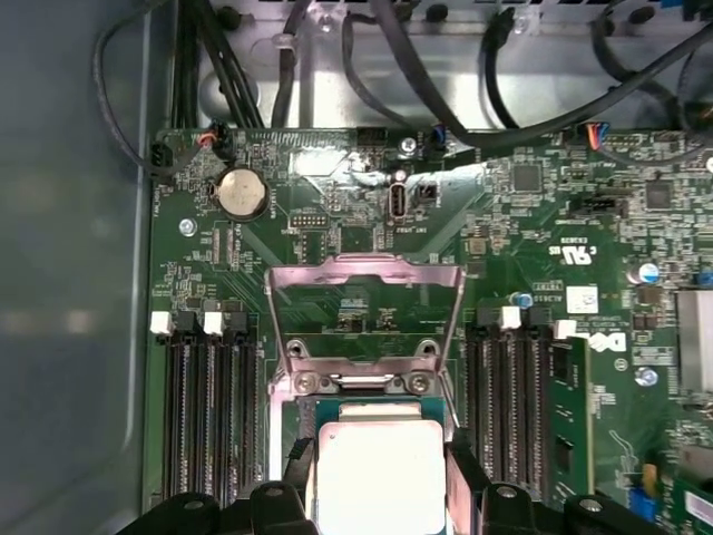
> which of point (183, 509) and point (105, 48) does the camera see from farther away
Point (105, 48).
> Which of point (582, 416) and point (477, 358) is at the greater distance from the camera?
Point (477, 358).
> Where along the depth axis is point (622, 287), counting from the camera?
Approximately 189 mm.
> Camera-to-point (153, 470) range?
Approximately 180 mm.
> How far into the scene is point (85, 182), counting from the camera?
Approximately 148 mm.
> How far is point (153, 470) away from point (622, 287)?
Approximately 212 mm.
